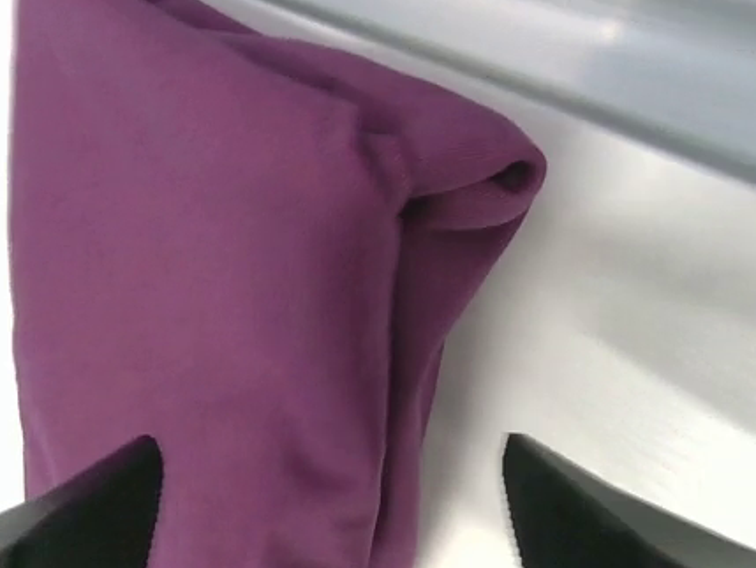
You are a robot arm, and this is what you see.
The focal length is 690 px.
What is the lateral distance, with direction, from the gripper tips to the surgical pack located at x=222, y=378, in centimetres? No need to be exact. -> left: 3 cm
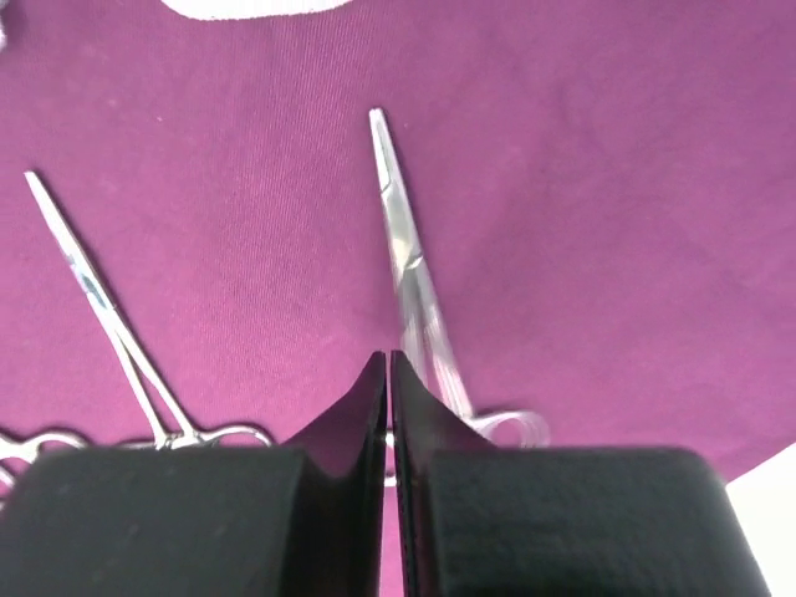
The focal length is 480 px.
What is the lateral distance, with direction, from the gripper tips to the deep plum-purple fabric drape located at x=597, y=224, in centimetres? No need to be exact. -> right: 6 cm
